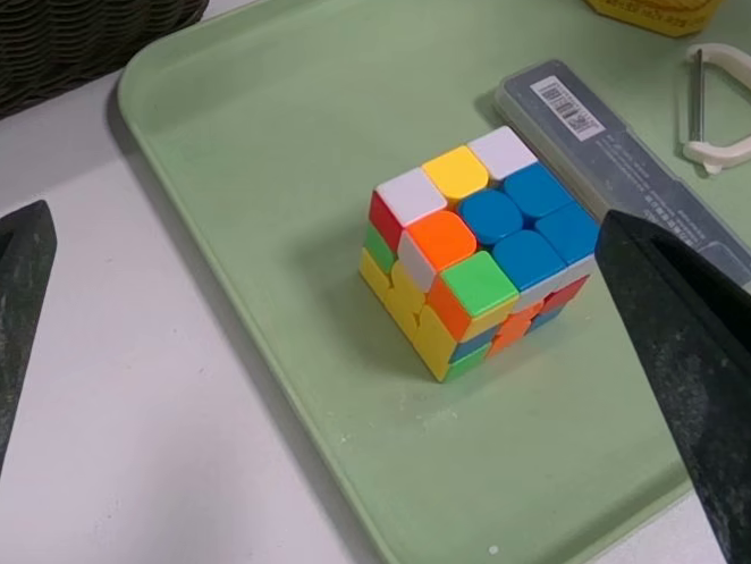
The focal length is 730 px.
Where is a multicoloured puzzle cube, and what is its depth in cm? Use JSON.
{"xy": [477, 262], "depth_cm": 22.4}
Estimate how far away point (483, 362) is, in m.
0.266
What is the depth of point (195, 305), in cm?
28.3
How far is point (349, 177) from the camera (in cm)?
30.9
